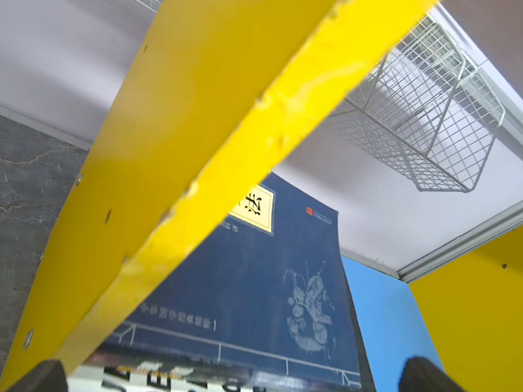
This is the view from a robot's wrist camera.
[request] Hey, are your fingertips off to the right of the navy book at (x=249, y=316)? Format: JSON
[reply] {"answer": false}
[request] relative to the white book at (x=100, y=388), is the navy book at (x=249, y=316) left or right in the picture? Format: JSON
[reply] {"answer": "right"}
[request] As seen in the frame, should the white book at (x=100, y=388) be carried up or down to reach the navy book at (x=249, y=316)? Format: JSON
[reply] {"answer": "up"}
